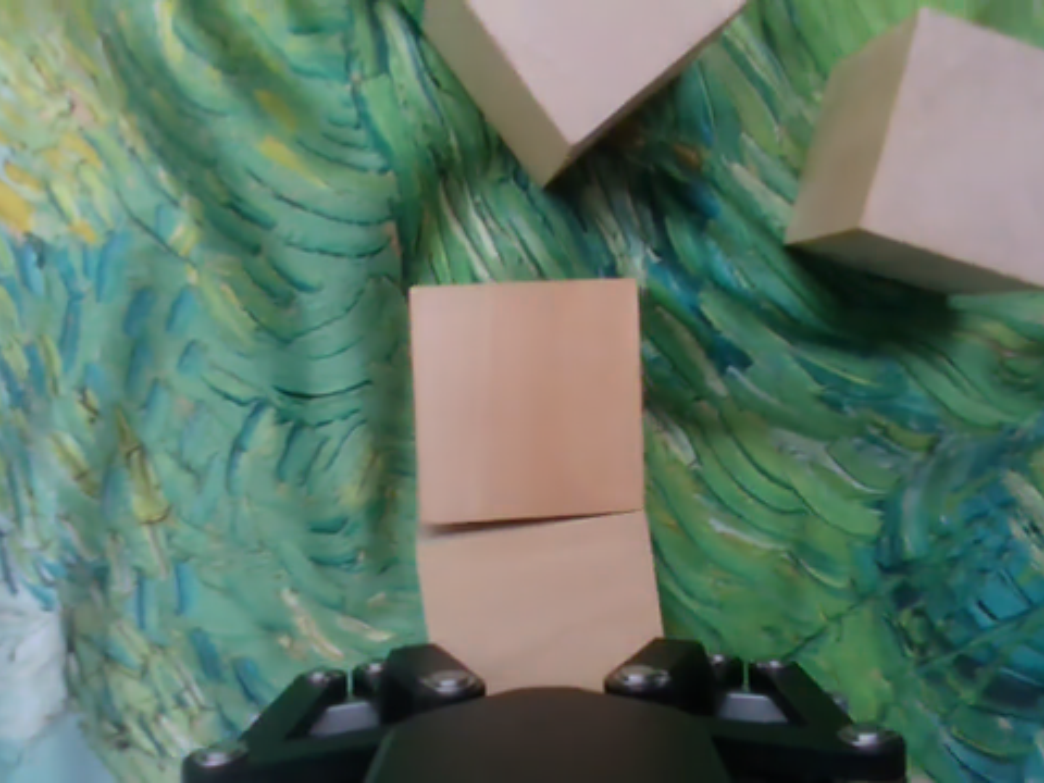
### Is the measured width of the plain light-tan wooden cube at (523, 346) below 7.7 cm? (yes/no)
yes

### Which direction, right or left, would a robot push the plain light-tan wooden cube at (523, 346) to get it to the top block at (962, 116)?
right

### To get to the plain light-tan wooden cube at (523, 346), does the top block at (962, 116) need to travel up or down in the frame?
down

